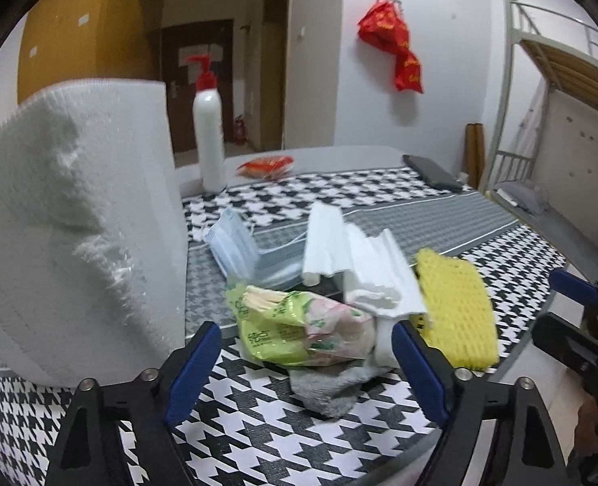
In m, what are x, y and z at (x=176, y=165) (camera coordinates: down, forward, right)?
(-0.995, 2.781, -1.566)

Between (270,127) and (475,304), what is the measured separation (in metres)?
2.859

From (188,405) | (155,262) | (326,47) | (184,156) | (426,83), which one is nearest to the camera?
(188,405)

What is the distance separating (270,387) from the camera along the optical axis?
0.132m

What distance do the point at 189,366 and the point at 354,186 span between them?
34.4cm

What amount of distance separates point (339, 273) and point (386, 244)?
84 millimetres

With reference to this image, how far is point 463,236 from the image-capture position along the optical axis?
27.2 centimetres

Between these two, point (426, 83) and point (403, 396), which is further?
point (426, 83)

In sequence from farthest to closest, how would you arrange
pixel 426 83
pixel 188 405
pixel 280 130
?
pixel 280 130
pixel 426 83
pixel 188 405

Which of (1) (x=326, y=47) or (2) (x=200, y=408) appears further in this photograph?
(1) (x=326, y=47)

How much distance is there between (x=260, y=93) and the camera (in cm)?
240.0

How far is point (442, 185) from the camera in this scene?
0.387m

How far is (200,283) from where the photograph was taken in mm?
201

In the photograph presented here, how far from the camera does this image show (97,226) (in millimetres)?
64

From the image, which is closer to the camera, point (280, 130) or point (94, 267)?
point (94, 267)

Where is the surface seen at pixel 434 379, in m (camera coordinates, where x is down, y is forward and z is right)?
(0.045, 0.063, 0.044)

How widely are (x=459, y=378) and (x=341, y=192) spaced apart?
310 mm

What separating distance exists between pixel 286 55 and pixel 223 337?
85.84 inches

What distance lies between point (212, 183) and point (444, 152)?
2.050 m

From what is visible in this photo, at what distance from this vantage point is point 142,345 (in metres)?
0.095

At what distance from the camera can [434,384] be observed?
0.062 meters

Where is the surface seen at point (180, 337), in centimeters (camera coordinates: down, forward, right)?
(5.7, 13.1, -7.3)

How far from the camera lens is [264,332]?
13.1 cm
